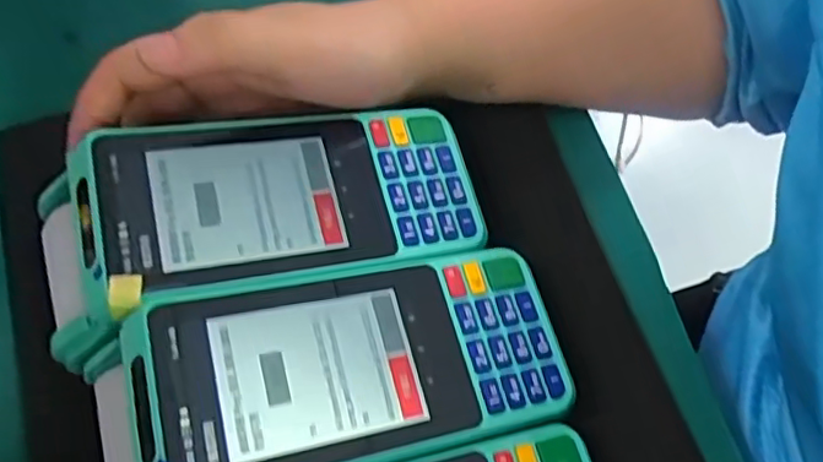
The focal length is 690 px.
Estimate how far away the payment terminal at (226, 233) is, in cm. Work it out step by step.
Endpoints: (50, 343), (476, 199)
True span ≈ 17.9 cm
Apparent span = sqrt((476 - 50)^2 + (343 - 199)^2) = 450 px
Depth = focal length * true span / apparent span = 690 * 17.9 / 450 = 27.4 cm
